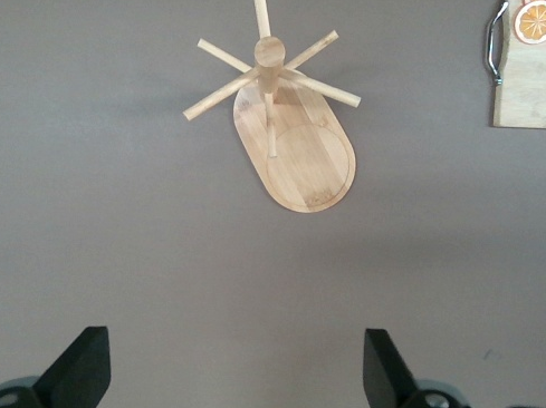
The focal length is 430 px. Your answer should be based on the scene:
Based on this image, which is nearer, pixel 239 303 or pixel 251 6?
pixel 251 6

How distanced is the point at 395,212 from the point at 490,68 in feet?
0.809

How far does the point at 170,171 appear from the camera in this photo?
2.076ft

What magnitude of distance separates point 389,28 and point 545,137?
282mm

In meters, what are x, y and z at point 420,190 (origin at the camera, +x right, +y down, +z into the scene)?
(0.218, -0.021, 0.645)

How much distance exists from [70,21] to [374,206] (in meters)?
0.515

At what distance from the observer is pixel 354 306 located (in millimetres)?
666

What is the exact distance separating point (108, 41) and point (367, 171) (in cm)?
41.9

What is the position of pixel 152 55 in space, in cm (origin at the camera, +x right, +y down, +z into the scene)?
(-17.3, -21.4, 61.0)

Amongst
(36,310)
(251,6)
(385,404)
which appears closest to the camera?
(385,404)

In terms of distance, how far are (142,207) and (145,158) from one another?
73 mm

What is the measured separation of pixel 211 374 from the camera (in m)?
0.676

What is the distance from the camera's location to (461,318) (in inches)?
26.49

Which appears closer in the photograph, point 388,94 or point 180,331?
point 388,94

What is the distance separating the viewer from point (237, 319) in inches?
26.18

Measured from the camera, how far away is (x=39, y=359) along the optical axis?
2.188 feet

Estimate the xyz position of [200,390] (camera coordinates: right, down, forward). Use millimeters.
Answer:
(-114, 292, 679)

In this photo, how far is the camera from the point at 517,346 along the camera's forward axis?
2.233 ft

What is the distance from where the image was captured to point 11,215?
0.636m

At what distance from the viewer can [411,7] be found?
61.0 centimetres

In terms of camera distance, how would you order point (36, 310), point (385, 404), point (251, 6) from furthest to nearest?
1. point (36, 310)
2. point (251, 6)
3. point (385, 404)

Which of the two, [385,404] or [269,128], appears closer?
[385,404]

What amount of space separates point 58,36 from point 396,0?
19.15 inches
